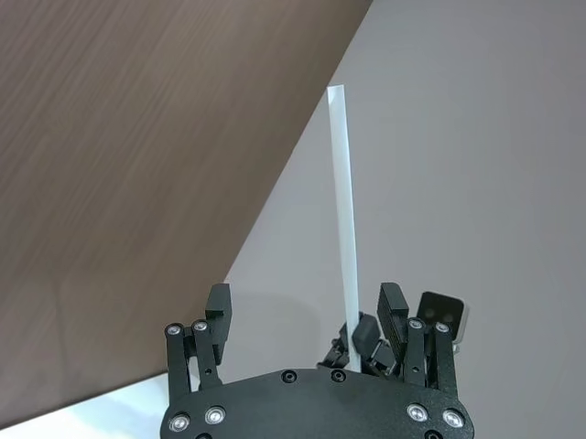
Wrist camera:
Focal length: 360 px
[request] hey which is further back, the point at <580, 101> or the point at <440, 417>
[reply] the point at <580, 101>
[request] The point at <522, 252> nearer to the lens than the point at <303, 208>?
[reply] yes
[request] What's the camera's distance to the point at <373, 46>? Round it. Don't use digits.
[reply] eighty-seven centimetres
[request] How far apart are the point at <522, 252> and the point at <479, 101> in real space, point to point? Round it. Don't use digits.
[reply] thirty-three centimetres
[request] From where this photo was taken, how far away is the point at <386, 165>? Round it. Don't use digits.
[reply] seventy-nine centimetres
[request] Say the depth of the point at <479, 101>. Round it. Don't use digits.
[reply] seventy-five centimetres
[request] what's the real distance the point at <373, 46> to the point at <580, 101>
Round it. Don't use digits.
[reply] forty-five centimetres
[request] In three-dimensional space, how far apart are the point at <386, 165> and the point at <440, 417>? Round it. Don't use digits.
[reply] seventy-two centimetres
